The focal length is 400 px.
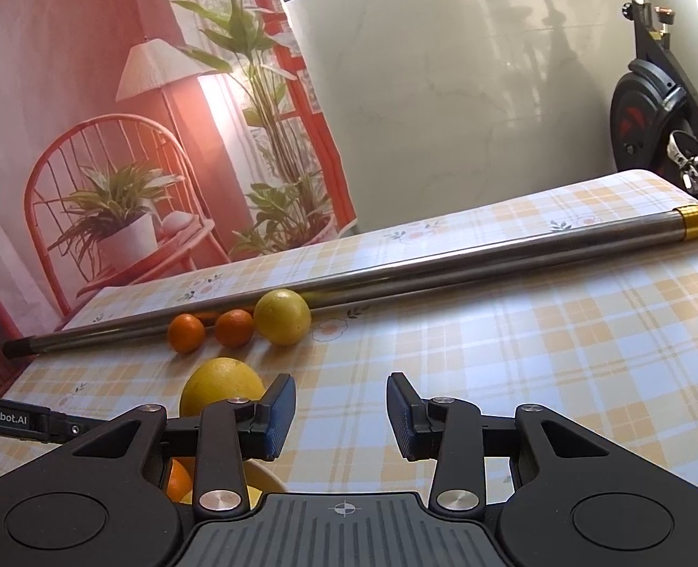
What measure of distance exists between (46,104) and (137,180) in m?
0.278

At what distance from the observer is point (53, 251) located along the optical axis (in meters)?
0.651

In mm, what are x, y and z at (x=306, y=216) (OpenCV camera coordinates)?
(-122, -195, 1163)

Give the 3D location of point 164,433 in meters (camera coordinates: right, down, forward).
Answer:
(-0.043, 0.035, 0.082)

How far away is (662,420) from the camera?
0.160 m

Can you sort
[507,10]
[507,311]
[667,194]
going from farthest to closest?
[507,10]
[667,194]
[507,311]

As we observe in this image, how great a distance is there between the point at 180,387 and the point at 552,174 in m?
1.399

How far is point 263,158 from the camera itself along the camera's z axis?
103.2cm

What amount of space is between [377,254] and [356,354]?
15.8 centimetres

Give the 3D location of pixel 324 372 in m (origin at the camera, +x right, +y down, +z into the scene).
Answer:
(-0.018, 0.065, 0.293)

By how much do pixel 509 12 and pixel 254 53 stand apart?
32.90 inches

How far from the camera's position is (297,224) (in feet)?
3.733

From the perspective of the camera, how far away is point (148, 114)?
30.26 inches

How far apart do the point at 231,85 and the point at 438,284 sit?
863 millimetres

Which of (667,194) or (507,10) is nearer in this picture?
(667,194)

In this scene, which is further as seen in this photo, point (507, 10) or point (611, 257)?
point (507, 10)

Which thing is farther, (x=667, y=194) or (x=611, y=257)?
(x=667, y=194)

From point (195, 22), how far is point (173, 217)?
506 millimetres

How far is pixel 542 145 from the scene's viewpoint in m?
1.251

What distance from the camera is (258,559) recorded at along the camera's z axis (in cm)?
4.4

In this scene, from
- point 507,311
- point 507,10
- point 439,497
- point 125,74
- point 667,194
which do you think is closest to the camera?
point 439,497

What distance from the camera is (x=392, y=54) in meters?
1.170

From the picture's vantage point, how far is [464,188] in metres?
1.372
